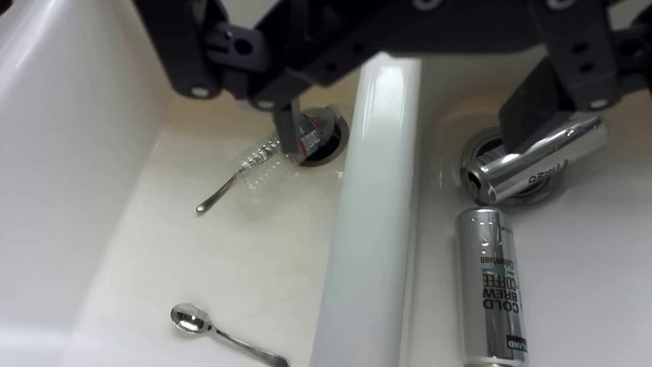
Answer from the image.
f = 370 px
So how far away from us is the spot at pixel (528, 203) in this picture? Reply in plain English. Depth: 27.8 centimeters.
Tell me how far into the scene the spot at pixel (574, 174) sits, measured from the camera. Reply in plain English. Roughly 28.0 centimeters from the viewpoint.
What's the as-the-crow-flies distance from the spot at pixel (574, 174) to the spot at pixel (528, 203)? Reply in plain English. The distance is about 4.2 centimeters.
